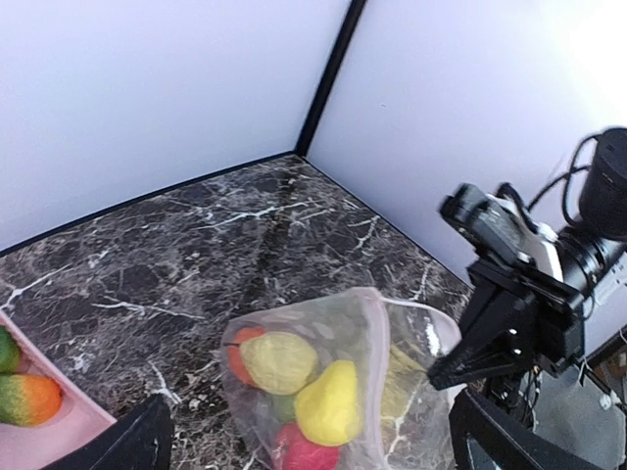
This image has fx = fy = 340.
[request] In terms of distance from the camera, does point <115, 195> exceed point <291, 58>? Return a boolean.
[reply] false
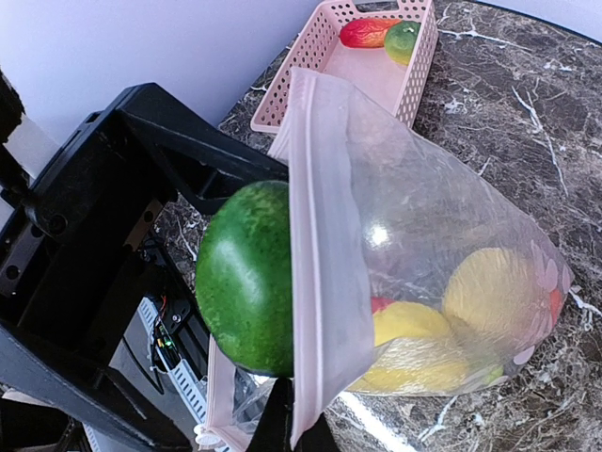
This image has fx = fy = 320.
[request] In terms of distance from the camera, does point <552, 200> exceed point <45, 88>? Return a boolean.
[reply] false
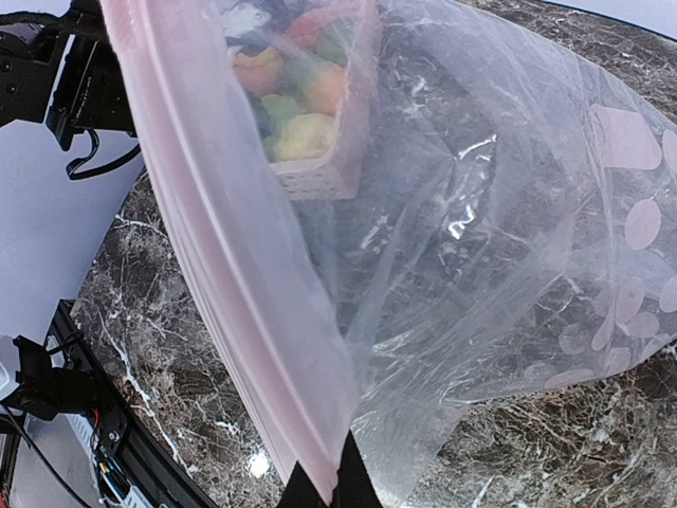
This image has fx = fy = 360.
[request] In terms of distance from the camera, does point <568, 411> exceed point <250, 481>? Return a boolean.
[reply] false
